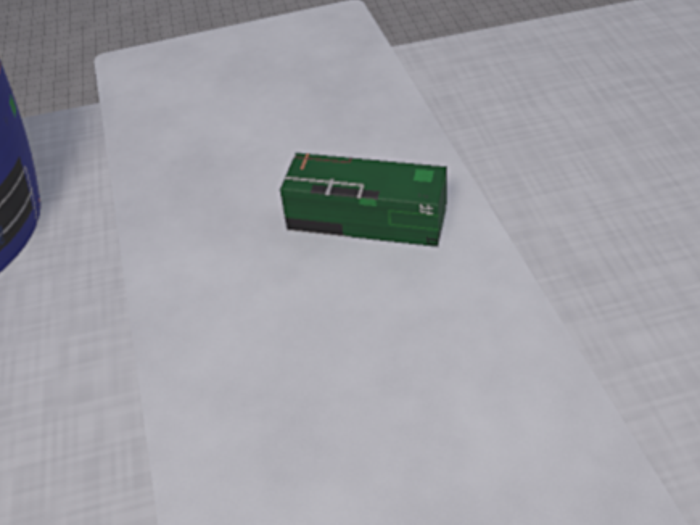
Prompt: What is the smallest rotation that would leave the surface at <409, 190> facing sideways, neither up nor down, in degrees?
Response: about 90 deg

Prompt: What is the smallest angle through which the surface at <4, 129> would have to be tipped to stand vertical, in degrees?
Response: about 2 deg

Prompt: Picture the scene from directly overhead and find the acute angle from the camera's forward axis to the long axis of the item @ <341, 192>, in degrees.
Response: about 72 deg

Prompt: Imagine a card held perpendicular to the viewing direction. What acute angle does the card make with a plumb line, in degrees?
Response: about 47 deg

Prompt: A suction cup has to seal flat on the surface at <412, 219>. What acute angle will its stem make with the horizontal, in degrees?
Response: about 0 deg

